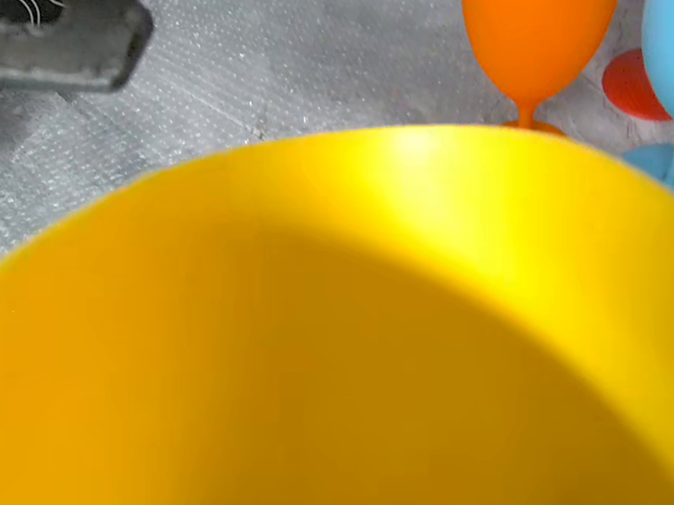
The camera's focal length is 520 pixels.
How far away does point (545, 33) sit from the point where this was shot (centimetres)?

24.7 centimetres, roughly.

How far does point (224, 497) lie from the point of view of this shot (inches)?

I'd estimate 3.7 inches.

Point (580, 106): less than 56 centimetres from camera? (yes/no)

yes

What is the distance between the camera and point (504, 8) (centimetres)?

The camera is 24.4 centimetres from point (504, 8).

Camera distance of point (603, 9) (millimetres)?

I'd say 243 millimetres.

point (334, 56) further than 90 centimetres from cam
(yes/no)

no

